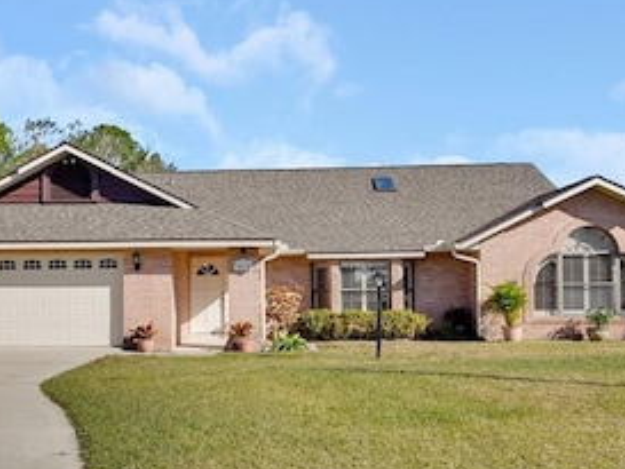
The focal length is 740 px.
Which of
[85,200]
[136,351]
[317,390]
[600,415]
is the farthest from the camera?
[85,200]

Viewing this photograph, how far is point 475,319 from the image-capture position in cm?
2168

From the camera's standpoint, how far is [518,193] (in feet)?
88.5

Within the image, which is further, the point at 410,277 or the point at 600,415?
the point at 410,277

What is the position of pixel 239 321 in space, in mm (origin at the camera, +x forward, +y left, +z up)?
(19514, 1978, -2317)

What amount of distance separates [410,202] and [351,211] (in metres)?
2.15

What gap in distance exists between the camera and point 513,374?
12.0m

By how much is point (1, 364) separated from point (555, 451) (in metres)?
11.4

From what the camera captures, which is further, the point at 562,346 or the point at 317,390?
the point at 562,346

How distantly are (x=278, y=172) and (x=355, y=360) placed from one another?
13.7 meters

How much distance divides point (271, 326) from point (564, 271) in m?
8.22

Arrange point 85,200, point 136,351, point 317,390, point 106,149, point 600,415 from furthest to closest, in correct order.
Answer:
point 106,149 > point 85,200 > point 136,351 > point 317,390 > point 600,415

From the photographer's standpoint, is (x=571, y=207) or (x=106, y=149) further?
(x=106, y=149)

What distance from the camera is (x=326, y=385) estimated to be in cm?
1075

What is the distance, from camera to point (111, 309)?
18.5 metres

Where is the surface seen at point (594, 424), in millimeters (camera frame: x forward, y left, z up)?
(7982, -2831, -1971)

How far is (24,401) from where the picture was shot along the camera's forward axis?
991cm

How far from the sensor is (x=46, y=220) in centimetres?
1936

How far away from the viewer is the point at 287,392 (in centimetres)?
1007

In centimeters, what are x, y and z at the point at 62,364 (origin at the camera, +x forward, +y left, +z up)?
(1454, 513, -267)

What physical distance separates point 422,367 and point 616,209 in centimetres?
1094

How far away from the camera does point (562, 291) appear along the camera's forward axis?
71.5 ft

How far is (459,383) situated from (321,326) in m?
10.6
